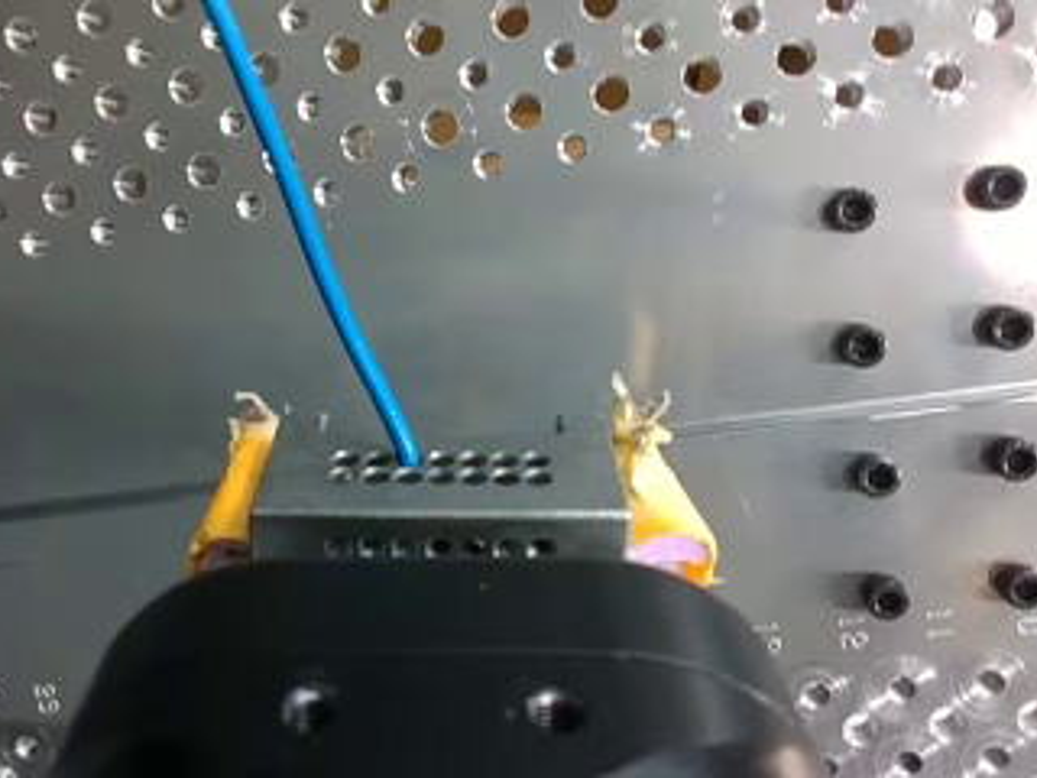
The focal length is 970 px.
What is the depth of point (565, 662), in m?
0.08
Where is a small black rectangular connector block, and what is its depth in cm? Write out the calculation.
Location: (510, 494)
Edge pixels: (260, 495), (619, 490)
Span in pixels = sqrt((619 - 260)^2 + (495 - 490)^2) = 359 px
True span: about 4.1 cm
Distance = focal length * true span / span in pixels = 970 * 4.1 / 359 = 11.1 cm
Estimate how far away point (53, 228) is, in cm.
25.8
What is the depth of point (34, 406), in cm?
26.8
